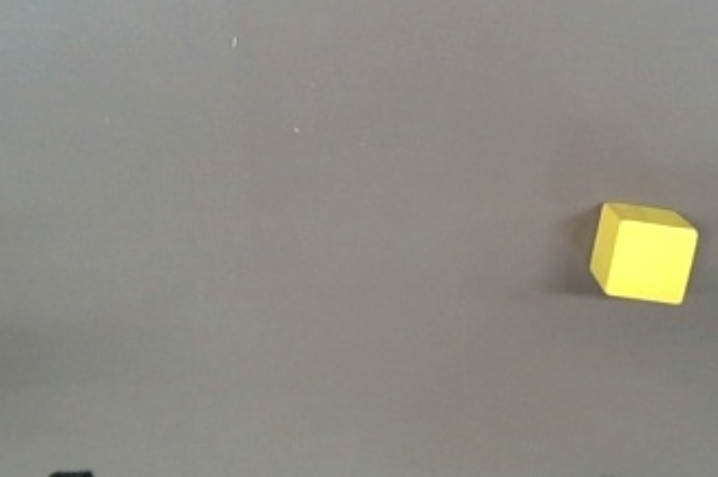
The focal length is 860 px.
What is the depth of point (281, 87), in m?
0.543
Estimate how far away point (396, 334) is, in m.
0.580
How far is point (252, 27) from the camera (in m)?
0.534
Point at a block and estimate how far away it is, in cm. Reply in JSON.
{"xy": [643, 255], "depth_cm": 51.1}
